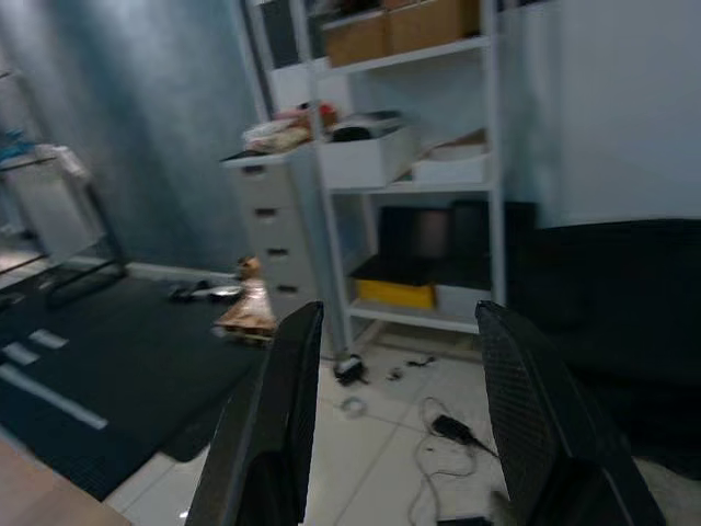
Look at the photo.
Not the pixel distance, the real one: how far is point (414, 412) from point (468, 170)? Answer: 0.67 meters
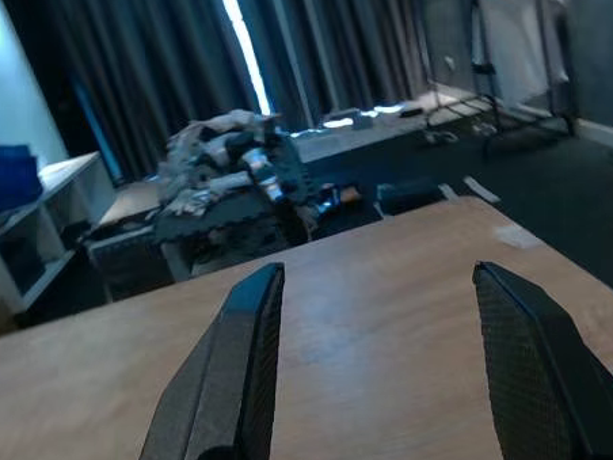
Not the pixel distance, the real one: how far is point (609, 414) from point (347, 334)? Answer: 0.38 meters
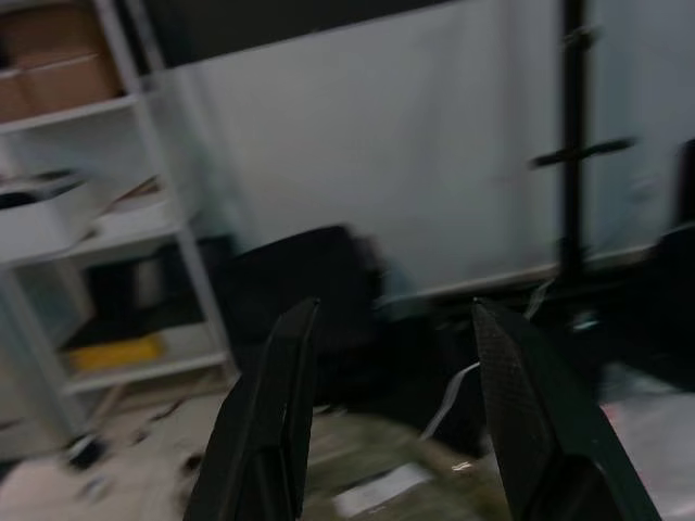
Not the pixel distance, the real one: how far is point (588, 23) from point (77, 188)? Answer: 1.41 meters
